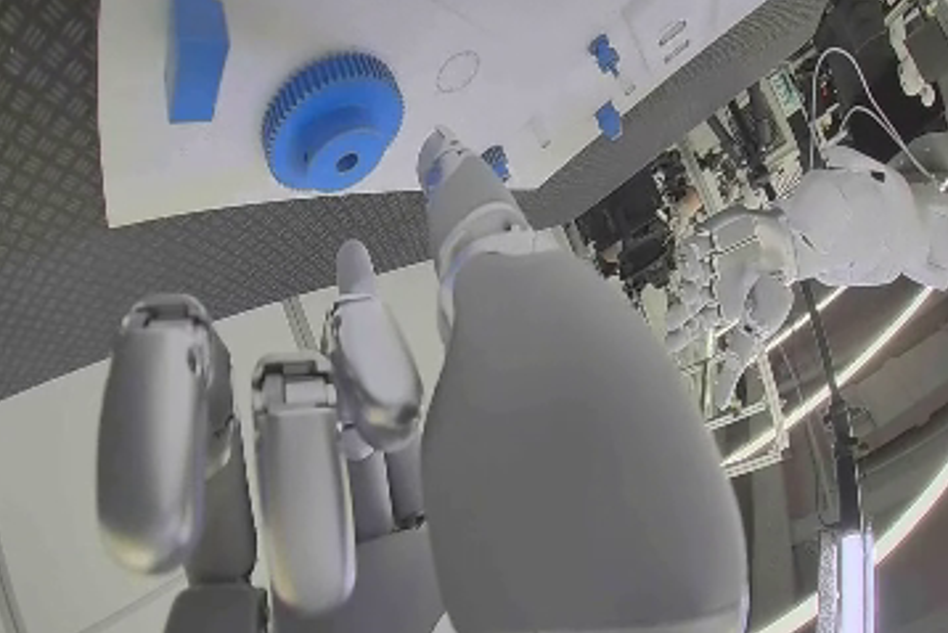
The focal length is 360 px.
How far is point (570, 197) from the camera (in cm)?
56.3
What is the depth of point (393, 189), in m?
0.241
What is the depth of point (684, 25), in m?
0.190
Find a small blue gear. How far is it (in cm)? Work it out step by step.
Position in the image: (334, 117)
Edges: (333, 56), (333, 189)
Size in pixels = 189 - 56 = 133 px
Real size ≈ 4.7 cm
Distance from the camera = focal length * real size / size in pixels = 360 * 4.7 / 133 = 12.7 cm
